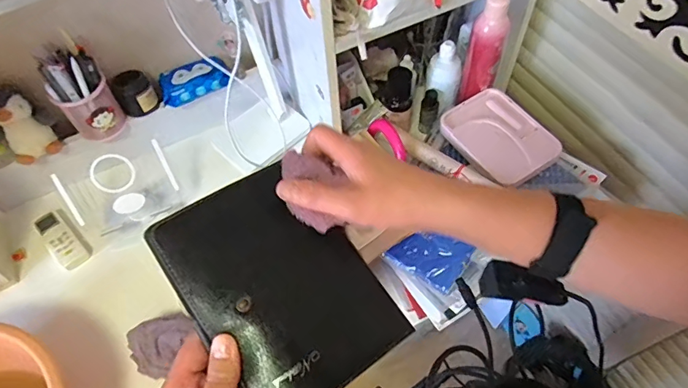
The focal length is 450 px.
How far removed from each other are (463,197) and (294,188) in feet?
0.426

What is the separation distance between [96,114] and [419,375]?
1.035 metres

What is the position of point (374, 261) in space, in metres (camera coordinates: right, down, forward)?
(0.048, 0.106, 0.708)

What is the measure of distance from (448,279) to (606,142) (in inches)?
16.19

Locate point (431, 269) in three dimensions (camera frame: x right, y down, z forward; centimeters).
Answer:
(12.4, 10.6, 63.9)

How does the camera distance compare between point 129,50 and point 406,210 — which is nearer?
point 406,210

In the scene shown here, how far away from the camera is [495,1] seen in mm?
671

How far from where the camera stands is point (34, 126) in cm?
73.6

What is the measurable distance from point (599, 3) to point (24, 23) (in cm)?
87.7

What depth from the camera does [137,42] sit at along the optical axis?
79.6cm

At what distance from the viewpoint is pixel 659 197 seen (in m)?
0.736

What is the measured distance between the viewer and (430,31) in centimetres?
89.2

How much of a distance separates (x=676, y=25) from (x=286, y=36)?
57.0 centimetres

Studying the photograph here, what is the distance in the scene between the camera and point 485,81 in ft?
2.598

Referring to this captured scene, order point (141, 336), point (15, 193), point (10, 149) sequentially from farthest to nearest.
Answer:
point (15, 193) → point (10, 149) → point (141, 336)

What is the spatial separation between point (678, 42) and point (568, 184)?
0.768 ft

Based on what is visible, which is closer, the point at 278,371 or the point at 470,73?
the point at 278,371

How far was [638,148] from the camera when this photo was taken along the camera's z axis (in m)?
0.740

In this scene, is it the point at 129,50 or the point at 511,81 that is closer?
the point at 129,50

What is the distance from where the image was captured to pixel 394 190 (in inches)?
13.32

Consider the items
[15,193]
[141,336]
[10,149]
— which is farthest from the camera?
[15,193]

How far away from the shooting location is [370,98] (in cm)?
83.1

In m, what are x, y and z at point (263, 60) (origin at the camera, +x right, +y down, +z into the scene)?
(-0.135, -0.224, 0.764)
